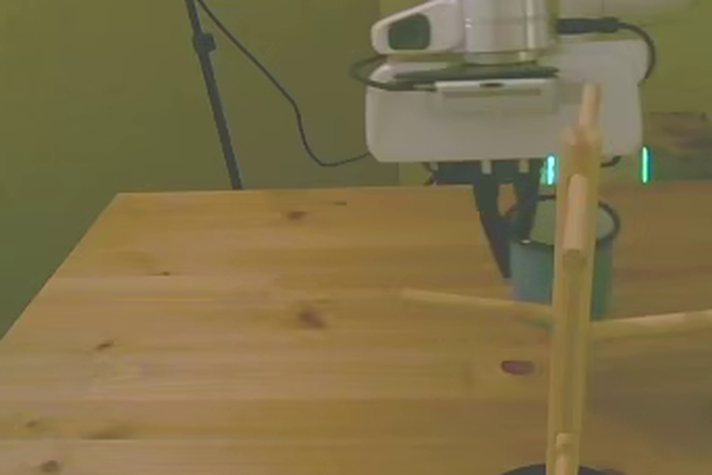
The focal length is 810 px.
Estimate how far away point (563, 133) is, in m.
0.580
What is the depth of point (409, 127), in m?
0.591
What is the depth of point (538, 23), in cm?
54.3
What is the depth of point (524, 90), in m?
0.575
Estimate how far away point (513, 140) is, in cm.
58.5
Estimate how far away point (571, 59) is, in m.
0.562
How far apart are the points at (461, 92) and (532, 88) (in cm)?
5.0
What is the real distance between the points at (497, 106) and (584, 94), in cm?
6.2
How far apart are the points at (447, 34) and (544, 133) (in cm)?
9.9
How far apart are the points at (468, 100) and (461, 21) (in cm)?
6.2
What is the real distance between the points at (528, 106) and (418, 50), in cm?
8.6
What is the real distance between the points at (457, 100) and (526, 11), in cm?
8.3
